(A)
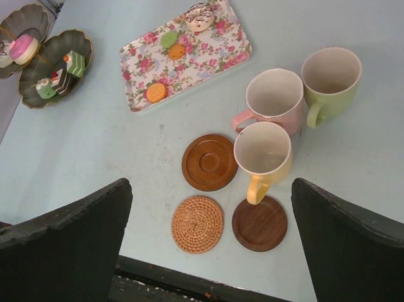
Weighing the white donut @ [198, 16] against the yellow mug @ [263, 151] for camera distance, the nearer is the yellow mug.
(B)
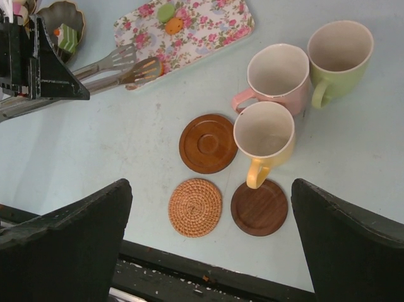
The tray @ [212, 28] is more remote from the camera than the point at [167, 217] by 8 cm.
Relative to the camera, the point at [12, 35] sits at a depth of 32 cm.
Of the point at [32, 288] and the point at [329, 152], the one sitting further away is the point at [329, 152].
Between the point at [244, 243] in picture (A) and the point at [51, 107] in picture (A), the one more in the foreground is the point at [244, 243] in picture (A).
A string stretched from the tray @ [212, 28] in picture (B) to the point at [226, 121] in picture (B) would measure 22 cm.
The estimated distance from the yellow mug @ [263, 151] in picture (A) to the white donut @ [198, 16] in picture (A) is 36 cm.
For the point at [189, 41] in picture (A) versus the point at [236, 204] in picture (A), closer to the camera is the point at [236, 204] in picture (A).
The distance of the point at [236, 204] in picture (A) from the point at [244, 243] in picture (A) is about 7 cm.
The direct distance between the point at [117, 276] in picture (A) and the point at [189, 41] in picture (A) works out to 52 cm.
